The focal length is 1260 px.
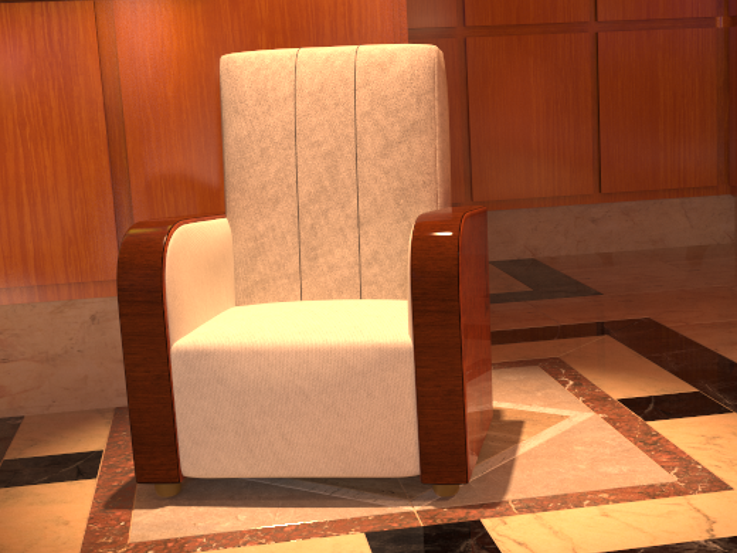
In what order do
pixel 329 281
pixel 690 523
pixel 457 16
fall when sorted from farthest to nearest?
pixel 457 16, pixel 329 281, pixel 690 523

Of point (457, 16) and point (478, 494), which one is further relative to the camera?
point (457, 16)

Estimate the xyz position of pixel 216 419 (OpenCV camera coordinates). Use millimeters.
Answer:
(-324, 305, 2702)

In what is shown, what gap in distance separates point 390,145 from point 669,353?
4.49 ft

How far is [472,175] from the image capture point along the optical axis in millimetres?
5863

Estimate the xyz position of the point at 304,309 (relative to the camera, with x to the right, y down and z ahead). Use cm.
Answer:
(-14, 7, 281)

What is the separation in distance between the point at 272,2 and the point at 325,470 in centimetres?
142

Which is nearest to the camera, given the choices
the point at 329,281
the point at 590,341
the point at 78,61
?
the point at 329,281

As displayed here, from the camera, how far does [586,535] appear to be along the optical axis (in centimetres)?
240

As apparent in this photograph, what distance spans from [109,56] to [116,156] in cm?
27

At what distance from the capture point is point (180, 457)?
9.01ft

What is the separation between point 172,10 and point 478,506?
1652mm

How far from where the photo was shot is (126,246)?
2.72m

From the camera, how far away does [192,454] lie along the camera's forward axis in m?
2.73

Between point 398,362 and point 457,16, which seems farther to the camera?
point 457,16

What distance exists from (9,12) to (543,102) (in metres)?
3.02

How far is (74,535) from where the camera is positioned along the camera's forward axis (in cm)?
260

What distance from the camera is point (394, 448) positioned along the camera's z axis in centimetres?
264

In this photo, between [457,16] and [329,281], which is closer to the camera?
[329,281]

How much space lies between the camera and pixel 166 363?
2.71m

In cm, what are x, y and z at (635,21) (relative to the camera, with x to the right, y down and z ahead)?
(126, -120, 588)

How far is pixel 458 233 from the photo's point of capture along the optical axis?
8.51 feet

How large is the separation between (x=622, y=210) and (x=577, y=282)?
3.08ft
